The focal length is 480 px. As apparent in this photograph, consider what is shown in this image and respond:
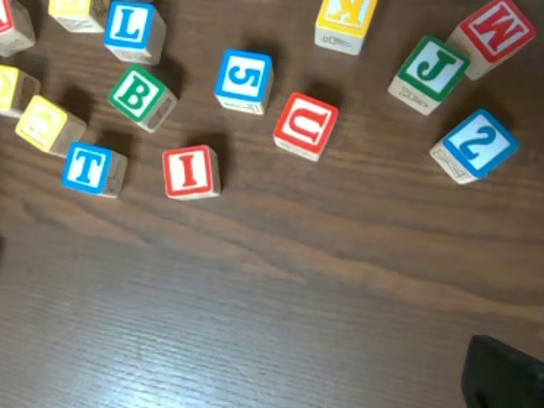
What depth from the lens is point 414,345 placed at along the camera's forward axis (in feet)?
1.00

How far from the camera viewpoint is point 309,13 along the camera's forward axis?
323 millimetres

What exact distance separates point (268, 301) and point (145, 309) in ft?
0.28

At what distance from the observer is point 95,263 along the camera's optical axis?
0.32 metres

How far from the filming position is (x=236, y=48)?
0.33m

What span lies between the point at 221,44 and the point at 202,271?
6.10 inches

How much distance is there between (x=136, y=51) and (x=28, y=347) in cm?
22.2

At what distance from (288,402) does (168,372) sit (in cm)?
8.2

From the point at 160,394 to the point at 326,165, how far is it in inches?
7.46

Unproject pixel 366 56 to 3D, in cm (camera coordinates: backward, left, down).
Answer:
(-31.9, -5.9, -9.5)

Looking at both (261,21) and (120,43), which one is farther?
(261,21)

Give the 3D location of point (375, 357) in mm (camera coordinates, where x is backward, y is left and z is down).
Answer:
(-306, -63, 96)

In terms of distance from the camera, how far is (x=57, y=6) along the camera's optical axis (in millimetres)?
304

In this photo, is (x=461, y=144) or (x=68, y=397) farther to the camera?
(x=68, y=397)

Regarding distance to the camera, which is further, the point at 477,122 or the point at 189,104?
the point at 189,104

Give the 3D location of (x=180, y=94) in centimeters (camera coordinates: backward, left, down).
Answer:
(-32.5, 6.4, -7.6)

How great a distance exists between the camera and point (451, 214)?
310 mm

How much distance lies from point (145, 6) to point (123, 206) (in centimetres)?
13.3

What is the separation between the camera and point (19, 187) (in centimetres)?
32.9

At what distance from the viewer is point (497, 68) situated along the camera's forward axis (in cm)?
31.4

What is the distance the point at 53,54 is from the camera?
0.33m
